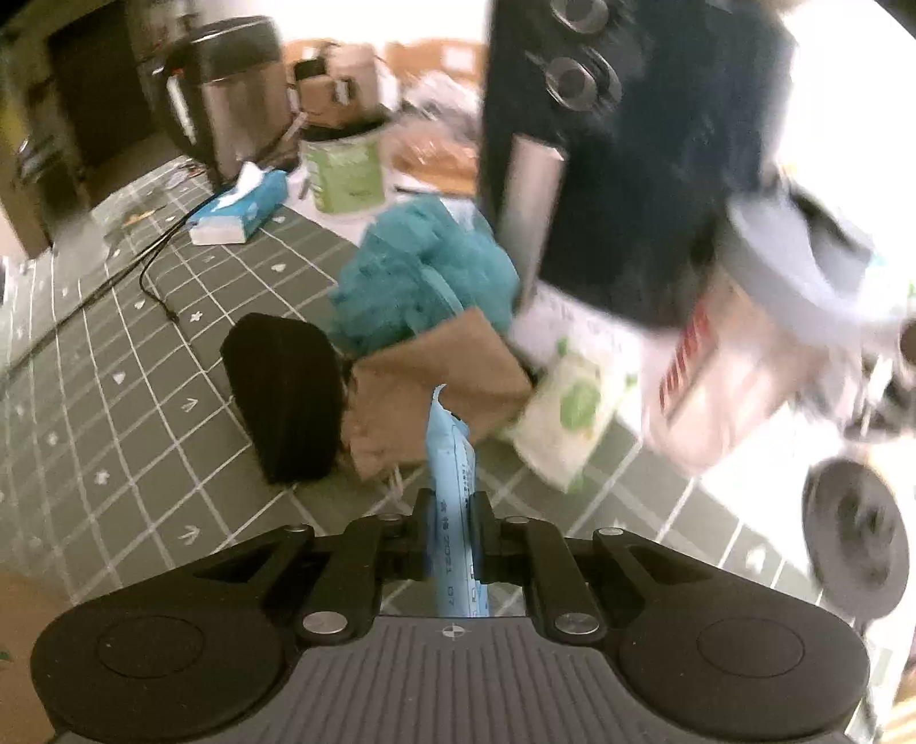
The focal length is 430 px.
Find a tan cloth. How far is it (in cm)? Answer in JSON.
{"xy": [462, 352], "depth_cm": 24.0}
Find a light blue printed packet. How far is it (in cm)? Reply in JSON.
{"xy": [459, 595], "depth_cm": 12.5}
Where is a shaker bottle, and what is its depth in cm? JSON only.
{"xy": [777, 303], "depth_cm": 13.1}
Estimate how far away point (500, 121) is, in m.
0.266
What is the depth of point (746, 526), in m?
0.225
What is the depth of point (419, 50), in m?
0.618
